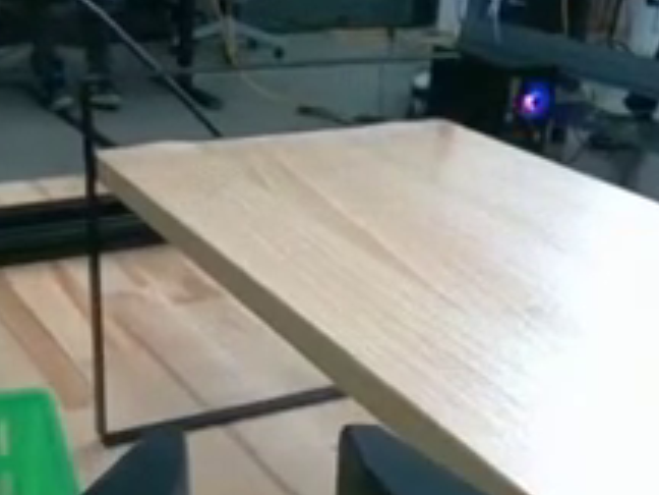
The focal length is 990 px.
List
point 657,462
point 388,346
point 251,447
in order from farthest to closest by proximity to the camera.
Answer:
point 251,447, point 388,346, point 657,462

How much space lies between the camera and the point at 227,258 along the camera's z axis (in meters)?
0.34

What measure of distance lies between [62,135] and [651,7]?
6.565ft

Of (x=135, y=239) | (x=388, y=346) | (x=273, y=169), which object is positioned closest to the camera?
(x=388, y=346)

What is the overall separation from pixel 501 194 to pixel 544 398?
17.9 centimetres

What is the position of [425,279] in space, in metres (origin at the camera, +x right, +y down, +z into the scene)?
(0.030, 0.011, 0.335)

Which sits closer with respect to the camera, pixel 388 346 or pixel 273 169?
pixel 388 346

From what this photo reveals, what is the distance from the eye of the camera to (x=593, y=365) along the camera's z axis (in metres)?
0.29

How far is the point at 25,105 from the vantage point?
381.0cm

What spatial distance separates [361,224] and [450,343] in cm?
9.9

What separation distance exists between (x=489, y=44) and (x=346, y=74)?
0.73 metres

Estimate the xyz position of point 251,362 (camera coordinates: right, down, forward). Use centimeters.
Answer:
(-4.7, 6.7, 57.9)

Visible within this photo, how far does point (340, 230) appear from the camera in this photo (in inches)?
14.73

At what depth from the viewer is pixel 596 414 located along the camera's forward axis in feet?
0.85

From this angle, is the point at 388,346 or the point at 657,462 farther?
the point at 388,346

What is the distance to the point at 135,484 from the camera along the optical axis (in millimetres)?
87

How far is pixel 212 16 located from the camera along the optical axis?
420.2cm

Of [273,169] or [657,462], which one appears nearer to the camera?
[657,462]

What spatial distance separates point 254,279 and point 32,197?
0.50 m

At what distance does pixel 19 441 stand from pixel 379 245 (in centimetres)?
17.8

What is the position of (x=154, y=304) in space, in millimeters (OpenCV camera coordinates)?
(-115, 37, 641)

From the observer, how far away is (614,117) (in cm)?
373.5

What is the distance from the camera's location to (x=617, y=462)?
0.781ft
